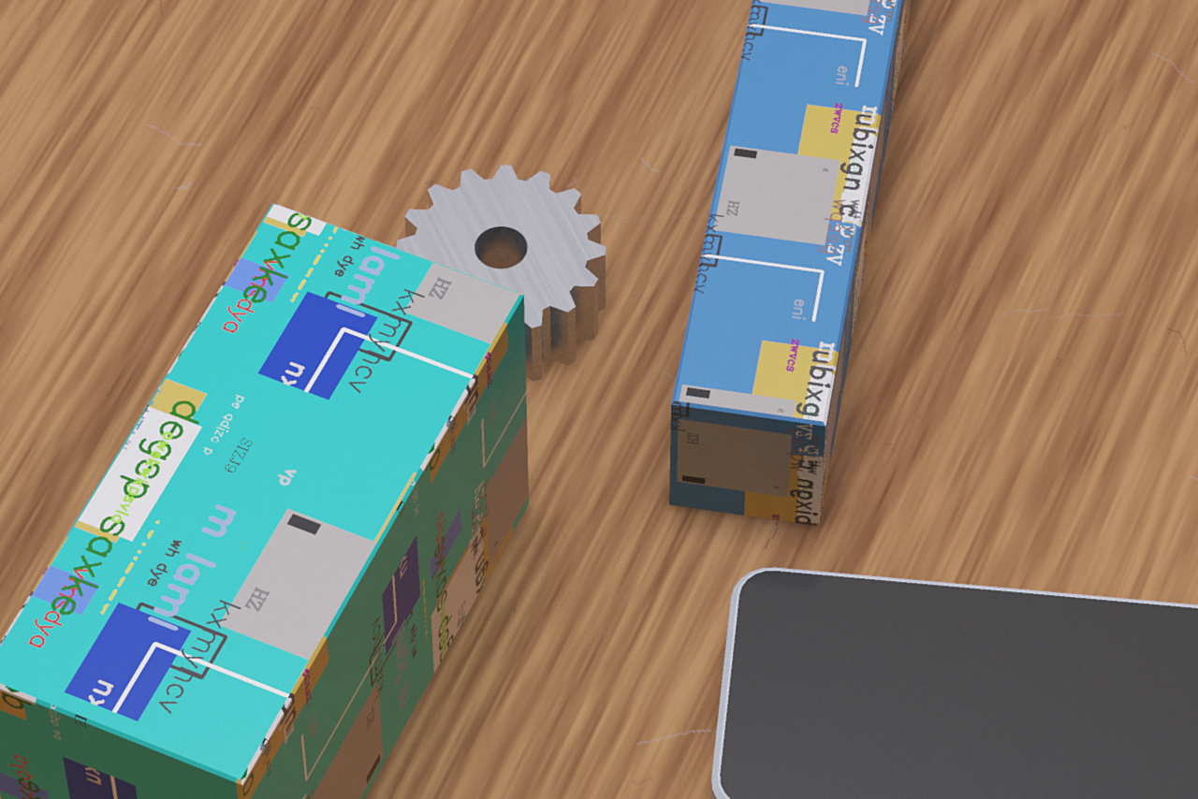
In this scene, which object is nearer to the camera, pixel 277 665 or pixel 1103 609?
pixel 277 665

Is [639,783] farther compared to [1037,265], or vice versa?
[1037,265]

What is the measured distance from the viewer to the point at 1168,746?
1200mm

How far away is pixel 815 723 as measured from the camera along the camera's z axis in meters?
1.204

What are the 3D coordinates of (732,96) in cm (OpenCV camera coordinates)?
(3.6, -8.3, 133.0)

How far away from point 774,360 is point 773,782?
0.352 ft

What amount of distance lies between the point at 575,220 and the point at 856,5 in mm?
95

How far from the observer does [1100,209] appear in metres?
1.307

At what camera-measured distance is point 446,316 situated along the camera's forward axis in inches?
46.17

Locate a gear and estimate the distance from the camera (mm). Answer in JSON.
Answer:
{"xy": [520, 254], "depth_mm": 1280}

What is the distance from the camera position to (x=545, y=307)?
4.130ft

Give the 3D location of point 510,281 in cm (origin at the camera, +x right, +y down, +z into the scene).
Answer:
(-2.3, -3.1, 126.4)

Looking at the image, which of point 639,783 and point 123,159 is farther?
point 123,159

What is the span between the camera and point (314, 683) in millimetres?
1124

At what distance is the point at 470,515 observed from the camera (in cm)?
120.1

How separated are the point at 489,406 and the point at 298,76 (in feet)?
0.607

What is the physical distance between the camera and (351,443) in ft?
3.777

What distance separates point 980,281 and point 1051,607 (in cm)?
11.0
